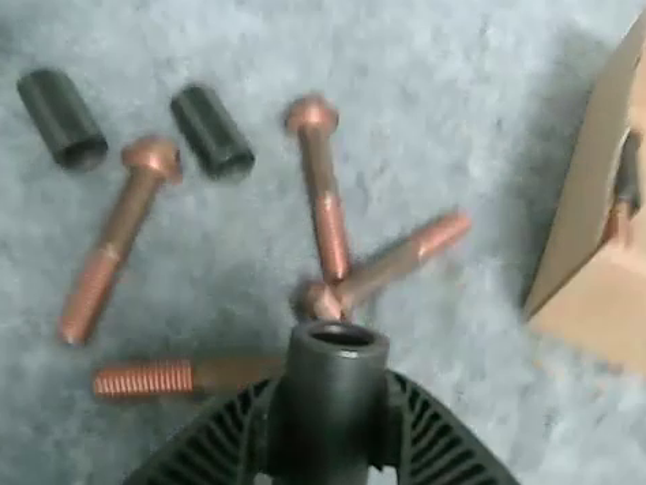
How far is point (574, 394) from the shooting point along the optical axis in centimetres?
19.6

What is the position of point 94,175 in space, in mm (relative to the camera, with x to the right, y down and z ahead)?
(-76, -22, 213)

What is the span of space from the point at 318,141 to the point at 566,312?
10.5 centimetres

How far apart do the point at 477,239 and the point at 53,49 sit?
0.173m

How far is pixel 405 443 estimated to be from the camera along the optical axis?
10.3 cm

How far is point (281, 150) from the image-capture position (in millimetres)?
233

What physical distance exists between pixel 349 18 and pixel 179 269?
0.150 m

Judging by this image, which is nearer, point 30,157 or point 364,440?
point 364,440

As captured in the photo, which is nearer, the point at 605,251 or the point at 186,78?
the point at 605,251

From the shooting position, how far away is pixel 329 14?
0.923 ft

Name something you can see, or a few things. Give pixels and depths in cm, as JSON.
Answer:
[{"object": "grey bench", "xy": [455, 68], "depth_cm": 27.7}, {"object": "threaded bolt", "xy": [171, 379], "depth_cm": 17.3}]

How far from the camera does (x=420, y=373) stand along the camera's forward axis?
0.191 meters

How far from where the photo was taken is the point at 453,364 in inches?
7.67

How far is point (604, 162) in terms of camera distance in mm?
200

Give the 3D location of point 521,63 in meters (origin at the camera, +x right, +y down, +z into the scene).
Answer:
(0.093, -0.084, 0.288)

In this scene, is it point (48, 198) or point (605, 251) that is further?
point (48, 198)

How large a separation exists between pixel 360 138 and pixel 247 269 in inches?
2.98

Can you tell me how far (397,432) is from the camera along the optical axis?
112mm
